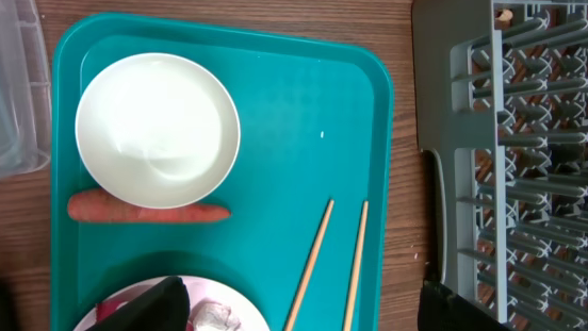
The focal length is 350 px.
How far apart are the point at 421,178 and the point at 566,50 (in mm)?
243

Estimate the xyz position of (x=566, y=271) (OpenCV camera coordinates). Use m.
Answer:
(0.344, 0.134, 0.419)

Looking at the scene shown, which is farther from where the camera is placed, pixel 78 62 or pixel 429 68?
pixel 429 68

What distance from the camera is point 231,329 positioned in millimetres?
312

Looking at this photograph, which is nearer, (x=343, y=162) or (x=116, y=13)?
(x=116, y=13)

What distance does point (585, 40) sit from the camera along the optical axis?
389mm

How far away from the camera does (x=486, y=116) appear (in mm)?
292

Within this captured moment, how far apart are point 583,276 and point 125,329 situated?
533 millimetres

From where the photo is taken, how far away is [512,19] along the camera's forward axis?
391 millimetres

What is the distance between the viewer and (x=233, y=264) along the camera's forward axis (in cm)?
33.5

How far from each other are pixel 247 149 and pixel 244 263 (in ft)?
0.364

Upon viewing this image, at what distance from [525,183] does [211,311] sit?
372mm

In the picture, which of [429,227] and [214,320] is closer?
[214,320]

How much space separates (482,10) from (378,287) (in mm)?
281

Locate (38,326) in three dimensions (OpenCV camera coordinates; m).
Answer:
(-0.221, 0.140, 0.301)

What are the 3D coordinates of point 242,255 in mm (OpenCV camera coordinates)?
(-50, 88, 337)

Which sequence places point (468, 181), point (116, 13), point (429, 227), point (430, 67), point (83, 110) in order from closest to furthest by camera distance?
point (83, 110), point (116, 13), point (468, 181), point (430, 67), point (429, 227)

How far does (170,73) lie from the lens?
0.283 metres

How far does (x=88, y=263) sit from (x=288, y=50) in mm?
264

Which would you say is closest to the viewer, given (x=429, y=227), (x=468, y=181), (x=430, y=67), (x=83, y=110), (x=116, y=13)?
(x=83, y=110)

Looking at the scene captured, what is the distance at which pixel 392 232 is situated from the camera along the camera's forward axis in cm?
38.2

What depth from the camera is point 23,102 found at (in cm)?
28.2

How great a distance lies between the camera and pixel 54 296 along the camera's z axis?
0.289 metres
